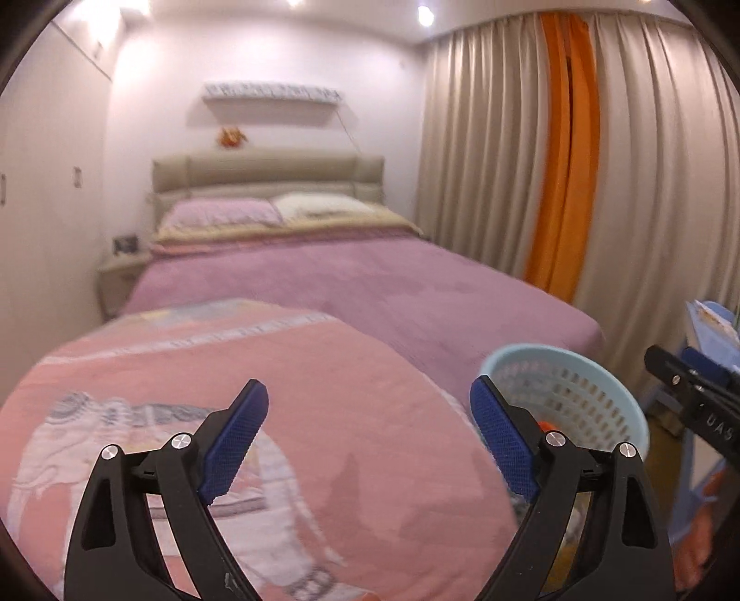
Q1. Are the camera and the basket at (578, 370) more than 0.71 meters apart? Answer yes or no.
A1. no

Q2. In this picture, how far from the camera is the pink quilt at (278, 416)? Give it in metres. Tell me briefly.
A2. 0.223 meters or so.

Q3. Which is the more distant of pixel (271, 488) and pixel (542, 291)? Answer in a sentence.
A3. It's pixel (542, 291).

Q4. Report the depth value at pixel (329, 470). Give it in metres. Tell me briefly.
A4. 0.183 meters from the camera.

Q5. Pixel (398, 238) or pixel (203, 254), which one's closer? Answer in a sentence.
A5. Pixel (203, 254) is the nearer one.

